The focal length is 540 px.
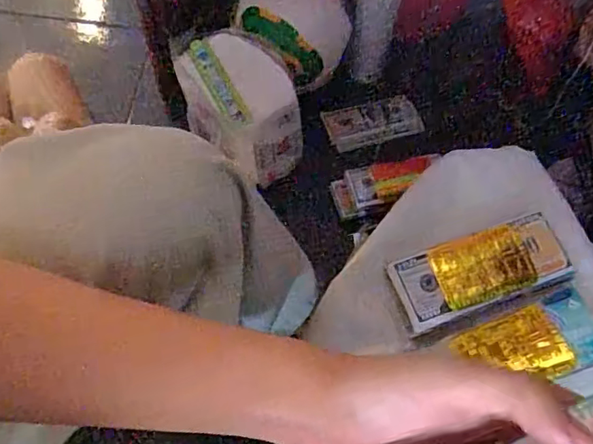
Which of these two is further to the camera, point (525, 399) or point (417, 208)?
point (417, 208)

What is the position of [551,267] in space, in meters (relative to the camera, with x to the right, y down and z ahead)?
(0.222, 0.040, 0.474)

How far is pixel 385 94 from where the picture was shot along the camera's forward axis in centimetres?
91.5

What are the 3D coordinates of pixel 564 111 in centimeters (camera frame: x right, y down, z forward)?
(39.7, -16.4, 80.8)

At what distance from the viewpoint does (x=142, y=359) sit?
0.246 meters

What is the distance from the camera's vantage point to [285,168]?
839 mm

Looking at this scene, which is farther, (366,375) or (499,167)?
(499,167)

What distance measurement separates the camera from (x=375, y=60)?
35.14 inches

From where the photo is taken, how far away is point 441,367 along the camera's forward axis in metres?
0.213

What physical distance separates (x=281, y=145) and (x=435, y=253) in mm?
358

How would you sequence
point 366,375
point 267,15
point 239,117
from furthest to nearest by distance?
point 267,15
point 239,117
point 366,375

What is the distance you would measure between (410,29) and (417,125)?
0.156 m

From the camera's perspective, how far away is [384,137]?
3.040ft

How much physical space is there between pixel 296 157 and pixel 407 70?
0.800ft

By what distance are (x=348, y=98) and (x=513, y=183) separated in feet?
1.491

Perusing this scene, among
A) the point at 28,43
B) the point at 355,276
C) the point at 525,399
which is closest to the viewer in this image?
the point at 525,399

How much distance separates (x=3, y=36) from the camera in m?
1.110

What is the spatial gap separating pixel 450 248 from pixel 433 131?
47.6 centimetres

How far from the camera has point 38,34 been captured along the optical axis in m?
1.116

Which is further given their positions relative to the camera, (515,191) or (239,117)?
(239,117)

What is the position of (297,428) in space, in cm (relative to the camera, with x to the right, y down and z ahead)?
(0.0, 9.0, 23.6)

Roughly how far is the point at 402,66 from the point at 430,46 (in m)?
0.054

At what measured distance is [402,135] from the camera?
0.929m
